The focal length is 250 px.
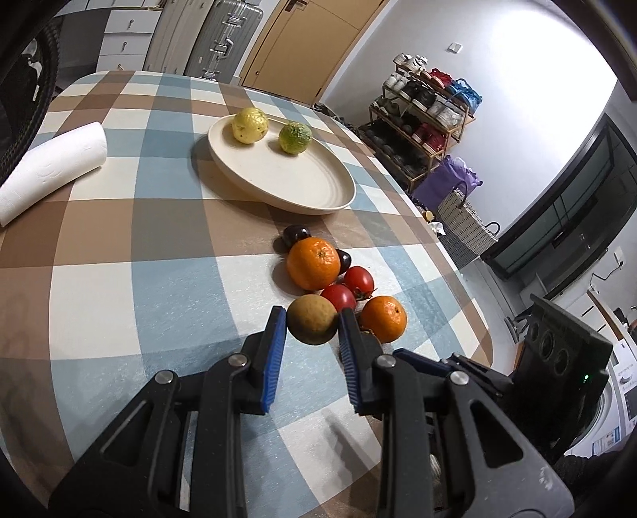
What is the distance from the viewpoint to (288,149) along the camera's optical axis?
0.31 m

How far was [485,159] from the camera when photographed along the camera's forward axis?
4.225 ft

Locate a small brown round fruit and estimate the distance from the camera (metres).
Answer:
[311,324], 0.117 metres

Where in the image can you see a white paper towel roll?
(51,167)

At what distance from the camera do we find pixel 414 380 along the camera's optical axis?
0.220 ft

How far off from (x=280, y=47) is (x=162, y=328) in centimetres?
244.8

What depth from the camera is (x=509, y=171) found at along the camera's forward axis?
1176 millimetres

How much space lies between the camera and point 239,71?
1713mm

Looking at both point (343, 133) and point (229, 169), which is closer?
point (229, 169)

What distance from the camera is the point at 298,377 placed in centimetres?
14.9

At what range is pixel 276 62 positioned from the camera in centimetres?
178.0

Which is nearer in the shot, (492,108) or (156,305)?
(156,305)

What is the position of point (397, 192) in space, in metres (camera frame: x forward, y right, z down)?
(0.479, 0.180, -0.122)

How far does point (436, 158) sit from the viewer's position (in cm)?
141.3

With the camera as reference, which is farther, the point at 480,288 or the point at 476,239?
the point at 480,288

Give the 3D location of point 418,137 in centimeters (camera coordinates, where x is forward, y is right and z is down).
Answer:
(139.5, 71.2, -75.2)

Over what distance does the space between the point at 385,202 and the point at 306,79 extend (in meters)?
2.38

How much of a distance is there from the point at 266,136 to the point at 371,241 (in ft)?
0.69

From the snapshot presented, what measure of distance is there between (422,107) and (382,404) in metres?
1.74
